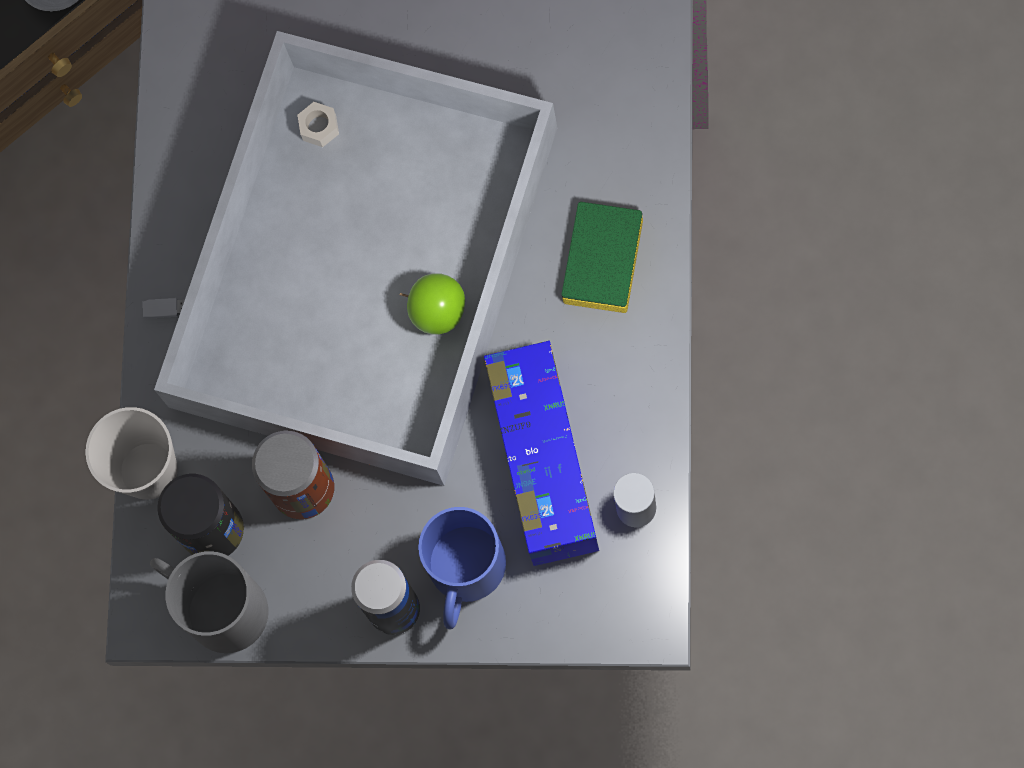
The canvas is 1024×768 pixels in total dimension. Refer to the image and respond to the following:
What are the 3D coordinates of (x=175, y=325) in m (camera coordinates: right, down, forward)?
(-0.351, -0.061, 2.863)

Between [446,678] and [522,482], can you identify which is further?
[446,678]

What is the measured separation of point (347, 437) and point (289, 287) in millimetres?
206

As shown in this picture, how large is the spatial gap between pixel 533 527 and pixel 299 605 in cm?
26.0

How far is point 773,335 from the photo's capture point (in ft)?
12.426

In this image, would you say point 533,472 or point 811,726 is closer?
point 533,472

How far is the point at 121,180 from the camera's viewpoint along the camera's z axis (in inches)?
154.22

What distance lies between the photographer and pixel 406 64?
291.5cm

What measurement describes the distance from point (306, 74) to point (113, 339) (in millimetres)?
1036

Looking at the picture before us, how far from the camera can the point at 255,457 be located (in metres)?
2.695

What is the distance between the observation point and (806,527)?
371.8cm

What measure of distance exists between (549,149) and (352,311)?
267mm

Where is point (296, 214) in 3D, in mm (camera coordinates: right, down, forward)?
(-226, -178, 2879)

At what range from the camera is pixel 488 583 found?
272.1 cm

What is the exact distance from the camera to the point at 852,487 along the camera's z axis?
372.6cm

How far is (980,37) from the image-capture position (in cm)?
387.2
